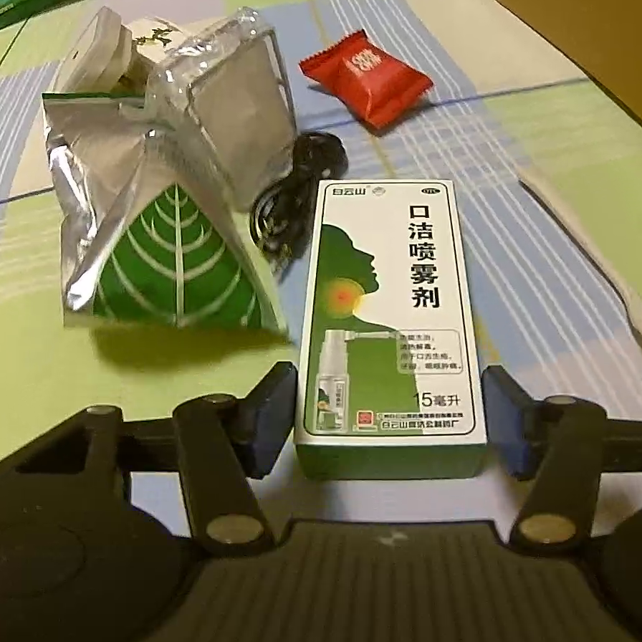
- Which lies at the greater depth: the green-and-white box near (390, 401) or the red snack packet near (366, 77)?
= red snack packet
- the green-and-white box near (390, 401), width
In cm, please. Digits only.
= 5
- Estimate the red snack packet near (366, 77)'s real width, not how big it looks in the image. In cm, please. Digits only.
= 4
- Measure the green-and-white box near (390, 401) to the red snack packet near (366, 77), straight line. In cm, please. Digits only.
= 19
